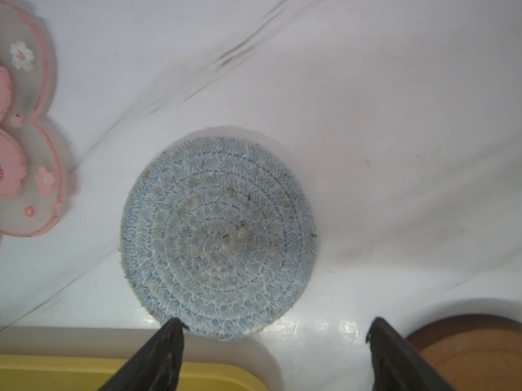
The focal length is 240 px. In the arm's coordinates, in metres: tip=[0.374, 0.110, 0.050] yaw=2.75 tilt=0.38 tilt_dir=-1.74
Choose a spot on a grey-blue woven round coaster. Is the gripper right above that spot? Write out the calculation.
Grey-blue woven round coaster: pixel (217, 227)
Going straight down, the gripper lands at: (276, 287)
Offset right in the picture ≈ -0.033 m
Offset up in the picture ≈ 0.032 m
Picture right, in the arm's axes = (cos(yaw), sin(yaw)) = (cos(2.75), sin(2.75)) = (-0.924, 0.382)
Picture up, in the arm's axes = (-sin(yaw), cos(yaw)) = (-0.382, -0.924)
Move = offset right * picture right + offset up * picture up = -0.033 * (-0.924, 0.382) + 0.032 * (-0.382, -0.924) = (0.018, -0.042) m
Goal = tip + move = (0.374, 0.110) + (0.018, -0.042) = (0.392, 0.068) m
Length of the move = sqrt(0.018^2 + (-0.042)^2) = 0.046 m
Lined up (within 0.02 m)? 0.046 >= 0.02, so no
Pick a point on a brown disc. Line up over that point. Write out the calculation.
Brown disc: pixel (514, 374)
Going straight down, the gripper lands at: (276, 287)
Offset right in the picture ≈ 0.121 m
Offset up in the picture ≈ -0.036 m
Picture right, in the arm's axes = (cos(yaw), sin(yaw)) = (cos(2.75), sin(2.75)) = (-0.924, 0.382)
Picture up, in the arm's axes = (-sin(yaw), cos(yaw)) = (-0.382, -0.924)
Move = offset right * picture right + offset up * picture up = 0.121 * (-0.924, 0.382) + (-0.036) * (-0.382, -0.924) = (-0.098, 0.079) m
Goal = tip + move = (0.374, 0.110) + (-0.098, 0.079) = (0.276, 0.189) m
Length of the move = sqrt((-0.098)^2 + 0.079^2) = 0.126 m
Already lined up (within 0.02 m)? 0.126 >= 0.02, so no
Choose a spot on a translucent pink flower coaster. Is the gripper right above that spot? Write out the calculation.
Translucent pink flower coaster: pixel (3, 171)
Going straight down, the gripper lands at: (276, 287)
Offset right in the picture ≈ -0.155 m
Offset up in the picture ≈ 0.060 m
Picture right, in the arm's axes = (cos(yaw), sin(yaw)) = (cos(2.75), sin(2.75)) = (-0.924, 0.382)
Picture up, in the arm's axes = (-sin(yaw), cos(yaw)) = (-0.382, -0.924)
Move = offset right * picture right + offset up * picture up = -0.155 * (-0.924, 0.382) + 0.060 * (-0.382, -0.924) = (0.120, -0.115) m
Goal = tip + move = (0.374, 0.110) + (0.120, -0.115) = (0.494, -0.005) m
Length of the move = sqrt(0.120^2 + (-0.115)^2) = 0.166 m
Lined up (within 0.02 m)? 0.166 >= 0.02, so no
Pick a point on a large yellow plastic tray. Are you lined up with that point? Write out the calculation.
Large yellow plastic tray: pixel (10, 386)
Going straight down, the gripper lands at: (276, 287)
Offset right in the picture ≈ -0.170 m
Offset up in the picture ≈ -0.068 m
Picture right, in the arm's axes = (cos(yaw), sin(yaw)) = (cos(2.75), sin(2.75)) = (-0.924, 0.382)
Picture up, in the arm's axes = (-sin(yaw), cos(yaw)) = (-0.382, -0.924)
Move = offset right * picture right + offset up * picture up = -0.170 * (-0.924, 0.382) + (-0.068) * (-0.382, -0.924) = (0.183, -0.002) m
Goal = tip + move = (0.374, 0.110) + (0.183, -0.002) = (0.557, 0.108) m
Length of the move = sqrt(0.183^2 + (-0.002)^2) = 0.183 m
Lined up (within 0.02 m)? 0.183 >= 0.02, so no
